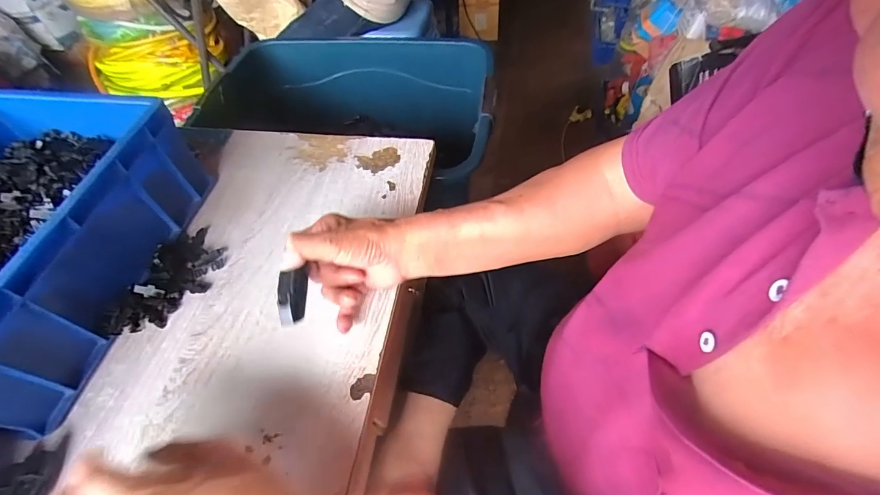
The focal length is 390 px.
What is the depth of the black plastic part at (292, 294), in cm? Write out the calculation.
Edges: (294, 268), (293, 324)
True size ~ 5.0 cm
Apparent size = sqrt((294 - 293)**2 + (324 - 268)**2) = 56 px
Distance = focal length * true size / apparent size = 390 * 5.0 / 56 = 34.8 cm
